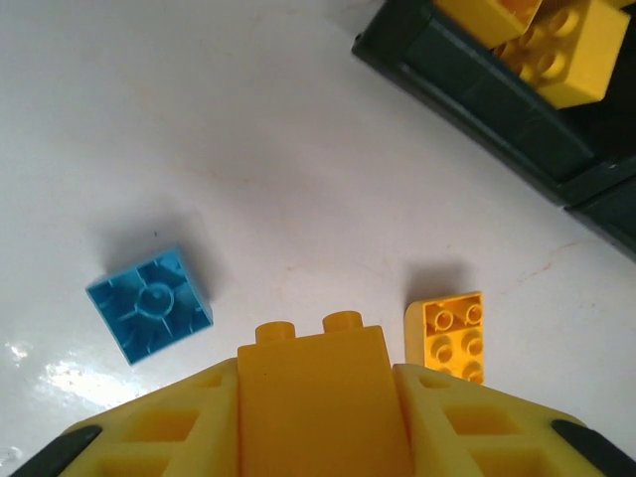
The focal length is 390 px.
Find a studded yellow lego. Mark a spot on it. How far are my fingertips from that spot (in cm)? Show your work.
Where the fingertips would meet: at (325, 383), depth ≈ 9.4 cm
Studded yellow lego: at (566, 54), depth ≈ 14.4 cm
Forward = object depth - fingertip depth = 14.4 - 9.4 = 5.0 cm
Right of the fingertips ≈ 9.1 cm
Down from the fingertips ≈ -10.3 cm
Total distance = √(forward² + right² + down²) = √(5.0² + 9.1² + (-10.3)²) = 14.6 cm
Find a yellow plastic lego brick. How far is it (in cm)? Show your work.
Position in the image: (442, 327)
Edges: (406, 339), (482, 337)
Size in the image = √((482 - 406)² + (339 - 337)²) = 76 px
Real size ≈ 3.5 cm
Depth = focal length · real size / size in the image = 390 · 3.5 / 76 = 18.0 cm
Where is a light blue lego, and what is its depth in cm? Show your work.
Position in the image: (151, 305)
Edges: (132, 267), (169, 344)
Size in the image = √((169 - 132)² + (344 - 267)²) = 85 px
Real size ≈ 3.1 cm
Depth = focal length · real size / size in the image = 390 · 3.1 / 85 = 14.2 cm
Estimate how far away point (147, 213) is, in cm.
15.4
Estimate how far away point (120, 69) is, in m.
0.15
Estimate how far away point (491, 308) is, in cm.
20.6
